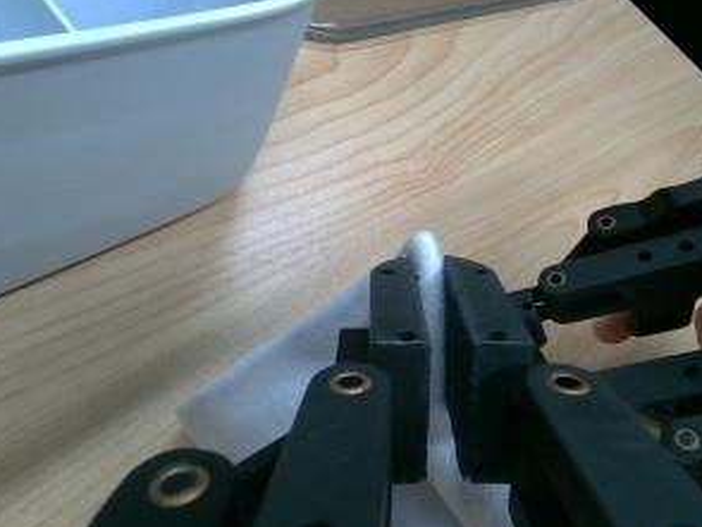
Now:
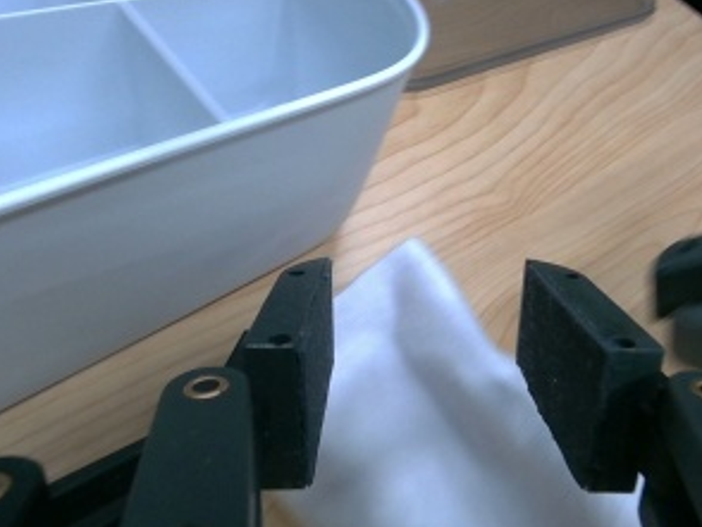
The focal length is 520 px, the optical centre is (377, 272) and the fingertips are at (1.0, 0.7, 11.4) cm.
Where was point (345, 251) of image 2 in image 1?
[245, 211]
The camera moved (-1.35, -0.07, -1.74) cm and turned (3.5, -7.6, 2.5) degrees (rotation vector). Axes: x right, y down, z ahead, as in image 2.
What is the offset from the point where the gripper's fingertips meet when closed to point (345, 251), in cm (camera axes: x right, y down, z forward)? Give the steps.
Match in image 1: (245, 211)
Lens distortion: small
Without the rotation = (245, 211) rotated by (-3.5, 7.6, -2.5) degrees = (315, 248)
Disparity in x = 315 - 345 = -30 px
Pixels from centre = 315 - 377 = -62 px
Depth = (focal length * move right - pixels from centre * move ahead) / disparity = (520 * (-1.35) - (-62) * (-1.74)) / (-30) = (-702 - 107.88) / (-30) = -809.88 / (-30) = 27.0 cm
Right of the camera = (x - centre x) * depth / focal length = (345 - 377) * 27.0 / 520 = -1.7 cm
Down from the camera = (y - centre y) * depth / focal length = (251 - 272) * 27.0 / 520 = -1.1 cm
Offset = (right, down, depth) - fingertips = (-1.7, -1.1, 27.0) - (1.0, 0.7, 11.4) = (-2.7, -1.8, 15.6) cm
Between the fingers? no
